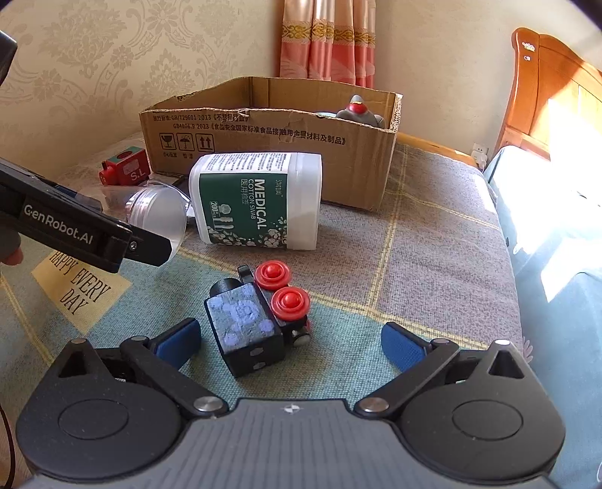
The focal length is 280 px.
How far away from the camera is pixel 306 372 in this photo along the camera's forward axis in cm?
13.8

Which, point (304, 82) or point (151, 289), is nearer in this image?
point (151, 289)

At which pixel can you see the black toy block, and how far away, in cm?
[252, 324], 12.6 cm

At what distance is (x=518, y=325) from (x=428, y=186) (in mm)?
189

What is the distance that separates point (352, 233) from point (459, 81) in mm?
1356

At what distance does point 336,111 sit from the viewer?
1.324ft

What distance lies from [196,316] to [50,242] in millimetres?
99

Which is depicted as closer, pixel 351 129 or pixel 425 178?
pixel 351 129

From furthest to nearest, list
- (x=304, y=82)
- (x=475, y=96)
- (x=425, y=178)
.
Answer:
1. (x=475, y=96)
2. (x=304, y=82)
3. (x=425, y=178)

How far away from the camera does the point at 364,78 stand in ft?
3.057

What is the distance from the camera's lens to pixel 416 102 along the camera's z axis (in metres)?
1.131

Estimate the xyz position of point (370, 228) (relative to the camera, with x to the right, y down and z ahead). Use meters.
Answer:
(0.066, -0.025, 0.225)

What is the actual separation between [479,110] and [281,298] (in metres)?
1.488

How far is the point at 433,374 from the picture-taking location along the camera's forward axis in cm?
6.6

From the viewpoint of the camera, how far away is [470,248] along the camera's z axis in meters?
0.210

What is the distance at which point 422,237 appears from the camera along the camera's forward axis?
218mm

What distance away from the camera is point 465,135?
1.130 meters

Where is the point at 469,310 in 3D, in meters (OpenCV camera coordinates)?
(0.125, 0.036, 0.165)
